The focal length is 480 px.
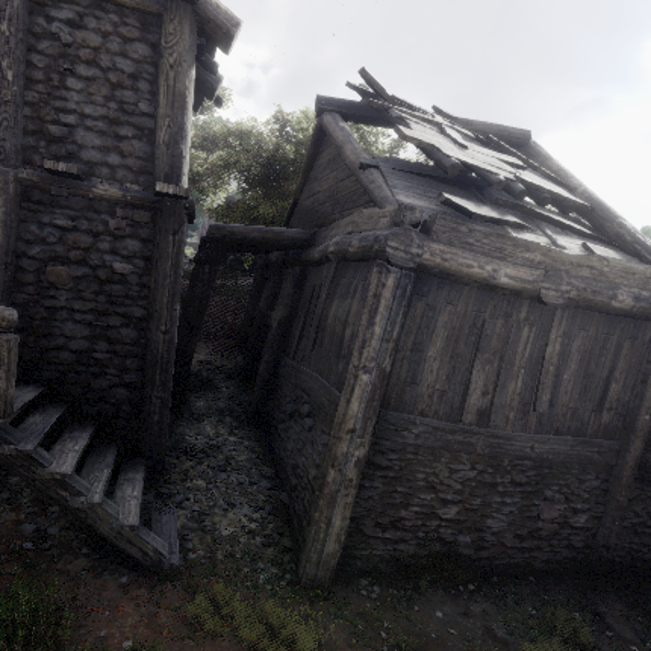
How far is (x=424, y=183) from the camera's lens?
8490 millimetres

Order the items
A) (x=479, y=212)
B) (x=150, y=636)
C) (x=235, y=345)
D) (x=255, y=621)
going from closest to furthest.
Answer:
(x=150, y=636) → (x=255, y=621) → (x=479, y=212) → (x=235, y=345)

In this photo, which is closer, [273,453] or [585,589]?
[585,589]

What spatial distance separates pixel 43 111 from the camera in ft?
23.7

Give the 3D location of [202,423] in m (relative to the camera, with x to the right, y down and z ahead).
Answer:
(-2.79, 2.21, 10.55)

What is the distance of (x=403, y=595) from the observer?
268 inches

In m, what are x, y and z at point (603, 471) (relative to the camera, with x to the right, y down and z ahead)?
(4.62, 2.48, 8.35)

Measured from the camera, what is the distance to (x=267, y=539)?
7.34 meters

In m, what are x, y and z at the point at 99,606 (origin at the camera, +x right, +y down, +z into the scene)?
(-2.75, 3.41, 5.44)

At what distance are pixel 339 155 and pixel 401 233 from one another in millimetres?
3685

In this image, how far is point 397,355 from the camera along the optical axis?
7.05 meters

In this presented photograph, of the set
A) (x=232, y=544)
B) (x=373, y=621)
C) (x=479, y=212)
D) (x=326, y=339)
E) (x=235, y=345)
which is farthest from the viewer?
(x=235, y=345)

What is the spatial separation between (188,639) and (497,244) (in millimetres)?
6631

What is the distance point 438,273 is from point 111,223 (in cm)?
509

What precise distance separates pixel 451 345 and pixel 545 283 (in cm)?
169

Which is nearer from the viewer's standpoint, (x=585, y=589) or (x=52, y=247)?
(x=52, y=247)

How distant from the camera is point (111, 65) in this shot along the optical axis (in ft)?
24.6

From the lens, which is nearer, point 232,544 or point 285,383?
point 232,544

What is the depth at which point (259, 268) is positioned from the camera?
15427 mm

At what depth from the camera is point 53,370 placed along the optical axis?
24.9 ft

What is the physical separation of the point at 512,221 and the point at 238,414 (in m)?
6.99

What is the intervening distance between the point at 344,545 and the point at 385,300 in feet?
11.9

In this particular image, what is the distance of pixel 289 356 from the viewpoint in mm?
9973
